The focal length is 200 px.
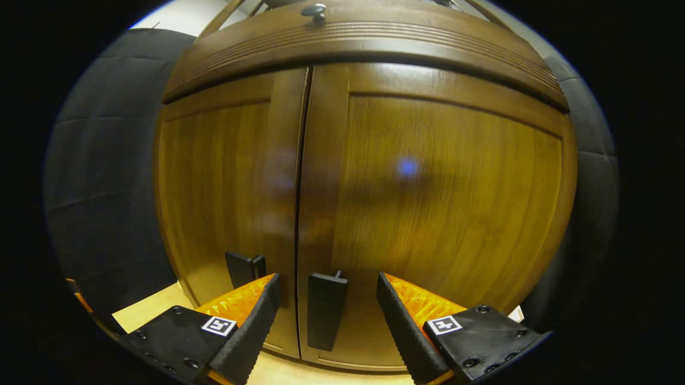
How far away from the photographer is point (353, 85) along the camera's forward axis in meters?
0.120

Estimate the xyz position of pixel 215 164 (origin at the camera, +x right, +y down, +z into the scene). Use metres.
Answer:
(-0.124, -0.032, 0.158)

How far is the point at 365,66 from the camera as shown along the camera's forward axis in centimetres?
11.4

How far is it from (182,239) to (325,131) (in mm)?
260

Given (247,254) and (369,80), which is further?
(247,254)

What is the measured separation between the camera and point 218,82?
5.75 inches

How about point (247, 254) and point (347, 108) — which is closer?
point (347, 108)

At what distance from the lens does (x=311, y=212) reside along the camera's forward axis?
0.145m

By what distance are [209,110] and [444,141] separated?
21.8cm

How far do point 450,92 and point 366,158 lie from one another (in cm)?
8.6

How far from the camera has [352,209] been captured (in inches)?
5.41

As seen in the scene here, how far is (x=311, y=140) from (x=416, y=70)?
3.97 inches

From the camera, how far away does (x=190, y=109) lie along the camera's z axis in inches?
6.13

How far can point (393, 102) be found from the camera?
0.383 feet

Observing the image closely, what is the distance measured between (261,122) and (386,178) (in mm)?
111

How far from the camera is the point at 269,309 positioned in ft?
0.338

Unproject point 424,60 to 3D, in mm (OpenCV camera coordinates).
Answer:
(64, -112, 103)

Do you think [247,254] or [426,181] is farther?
[247,254]

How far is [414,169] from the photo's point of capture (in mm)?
123

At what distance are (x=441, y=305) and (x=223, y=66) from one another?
302mm

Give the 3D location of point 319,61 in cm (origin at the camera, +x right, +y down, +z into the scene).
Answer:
(-1.6, -12.0, 12.1)
